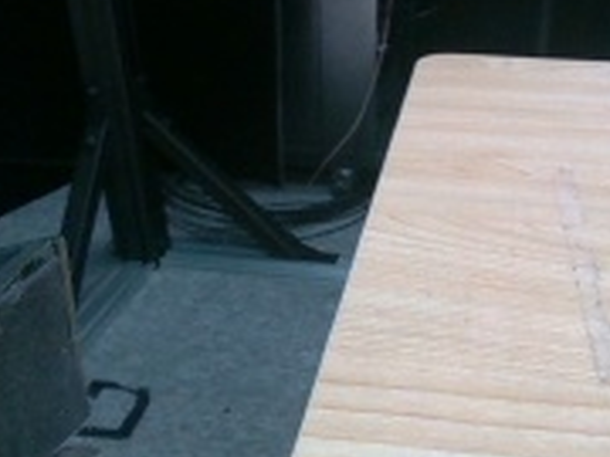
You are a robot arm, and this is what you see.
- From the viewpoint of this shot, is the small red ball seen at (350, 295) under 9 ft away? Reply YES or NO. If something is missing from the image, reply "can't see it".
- can't see it
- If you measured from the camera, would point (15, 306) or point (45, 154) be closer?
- point (15, 306)
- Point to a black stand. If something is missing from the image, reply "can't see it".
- (110, 93)
